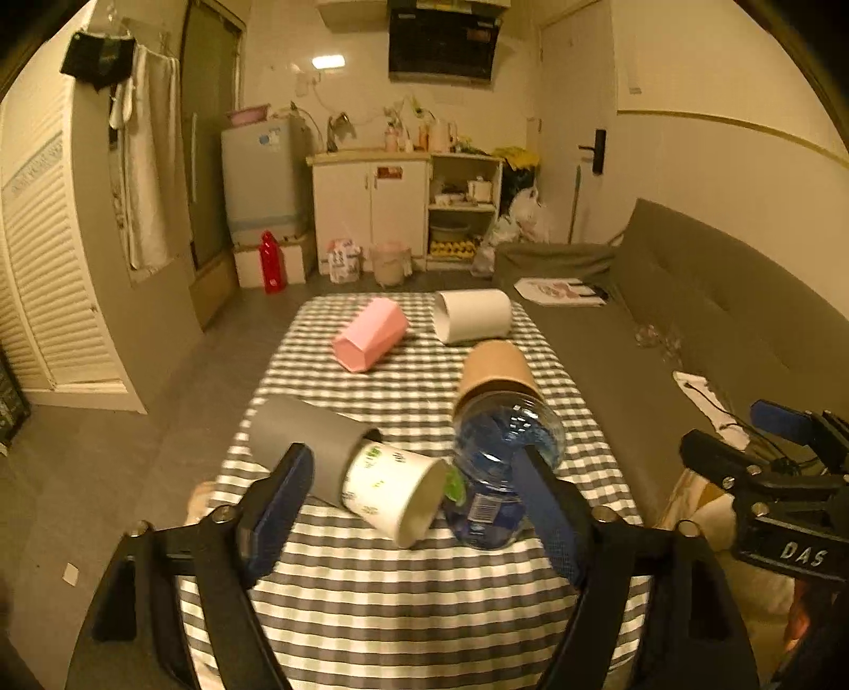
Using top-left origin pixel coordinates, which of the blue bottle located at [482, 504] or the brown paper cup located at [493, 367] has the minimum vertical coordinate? the brown paper cup
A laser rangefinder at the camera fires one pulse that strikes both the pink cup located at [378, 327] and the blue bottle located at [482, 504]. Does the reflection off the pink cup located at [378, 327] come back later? yes
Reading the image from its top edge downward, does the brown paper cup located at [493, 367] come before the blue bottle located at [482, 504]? yes
